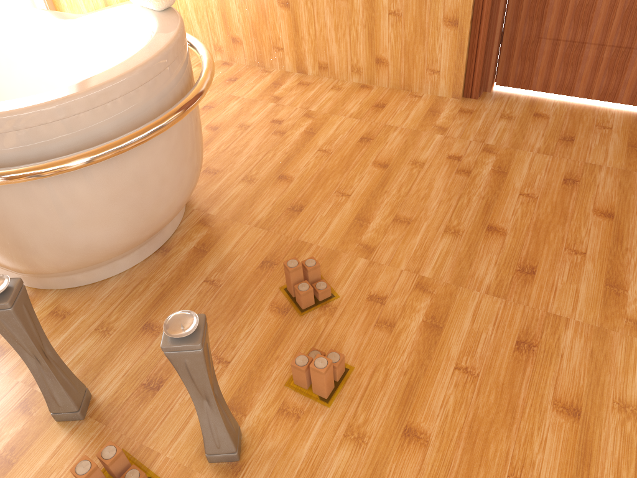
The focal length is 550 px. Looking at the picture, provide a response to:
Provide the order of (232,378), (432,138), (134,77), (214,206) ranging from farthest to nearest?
(432,138), (214,206), (232,378), (134,77)

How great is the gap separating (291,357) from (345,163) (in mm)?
972

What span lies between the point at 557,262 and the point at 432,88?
1.19 m

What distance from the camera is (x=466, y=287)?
1709 mm

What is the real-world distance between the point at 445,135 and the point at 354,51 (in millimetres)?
674

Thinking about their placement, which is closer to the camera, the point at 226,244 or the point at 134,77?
the point at 134,77

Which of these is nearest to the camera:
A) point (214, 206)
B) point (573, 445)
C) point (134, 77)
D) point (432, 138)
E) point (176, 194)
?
point (573, 445)

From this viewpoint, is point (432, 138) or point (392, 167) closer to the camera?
point (392, 167)

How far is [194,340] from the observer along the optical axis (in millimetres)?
1040

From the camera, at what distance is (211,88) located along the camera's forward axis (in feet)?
9.33

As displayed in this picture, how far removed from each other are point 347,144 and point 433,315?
3.24 ft

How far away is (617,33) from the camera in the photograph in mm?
2268

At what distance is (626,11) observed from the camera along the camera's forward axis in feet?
7.24

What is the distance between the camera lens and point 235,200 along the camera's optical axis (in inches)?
83.5

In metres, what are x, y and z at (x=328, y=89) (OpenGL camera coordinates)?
(0.05, 0.74, -2.75)

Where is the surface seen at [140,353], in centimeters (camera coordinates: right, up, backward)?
(-52, -33, -160)

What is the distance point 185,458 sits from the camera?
1.35 meters

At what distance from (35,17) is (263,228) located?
3.84 feet

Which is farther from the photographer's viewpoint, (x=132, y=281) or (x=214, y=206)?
(x=214, y=206)

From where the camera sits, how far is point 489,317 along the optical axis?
162 cm

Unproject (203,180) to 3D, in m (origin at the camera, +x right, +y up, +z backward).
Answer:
(-0.47, 0.24, -2.23)

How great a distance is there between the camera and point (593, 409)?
4.52 ft

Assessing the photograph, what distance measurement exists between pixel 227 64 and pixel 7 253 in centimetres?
182
